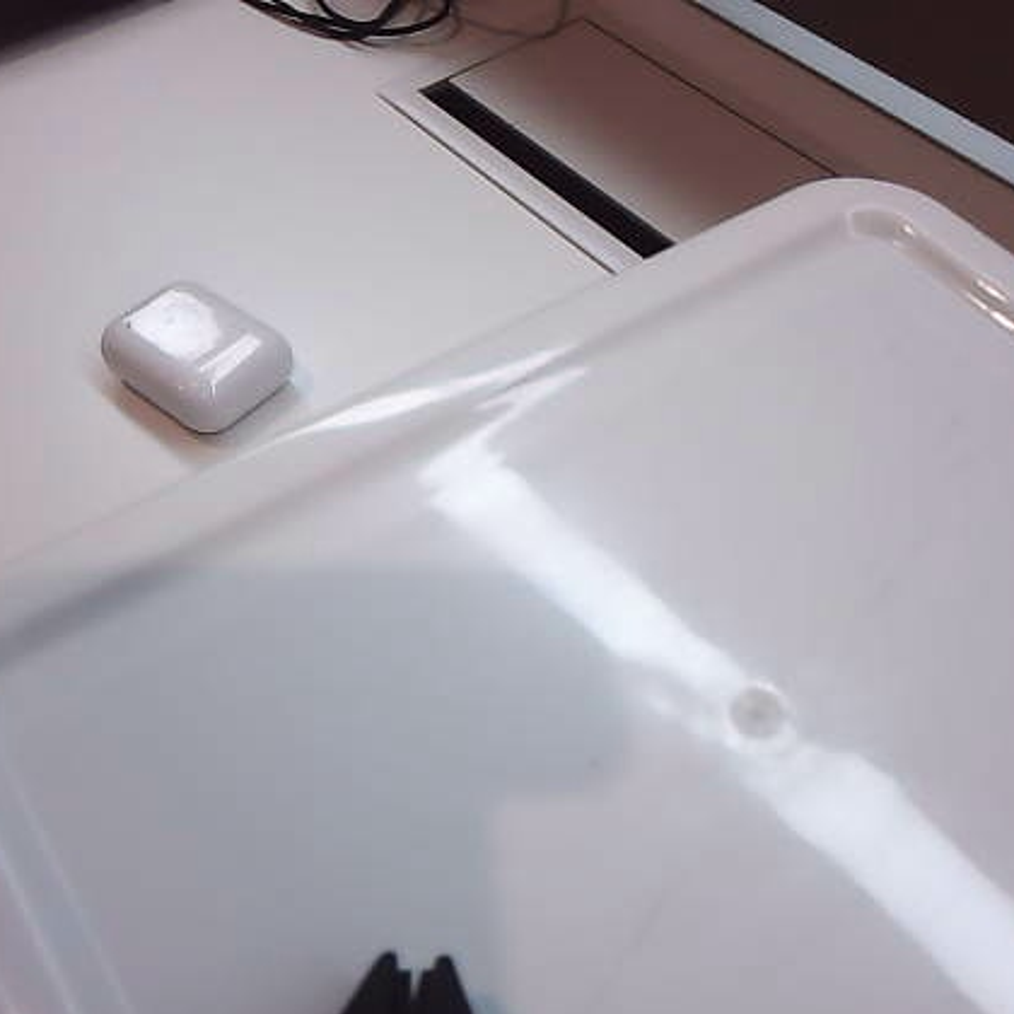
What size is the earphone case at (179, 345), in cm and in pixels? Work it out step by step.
True size ~ 5.3 cm
Endpoints: (128, 311), (267, 404)
Size in the image = sqrt((267 - 128)**2 + (404 - 311)**2) = 167 px
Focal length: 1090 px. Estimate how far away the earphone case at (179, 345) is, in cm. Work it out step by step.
Distance = focal length * true size / size in the image = 1090 * 5.3 / 167 = 34.6 cm
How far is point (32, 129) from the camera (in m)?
0.444
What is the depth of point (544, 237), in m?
0.410
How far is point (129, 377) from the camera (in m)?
0.355
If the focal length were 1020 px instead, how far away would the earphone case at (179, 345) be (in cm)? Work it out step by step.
Distance = focal length * true size / size in the image = 1020 * 5.3 / 167 = 32.4 cm
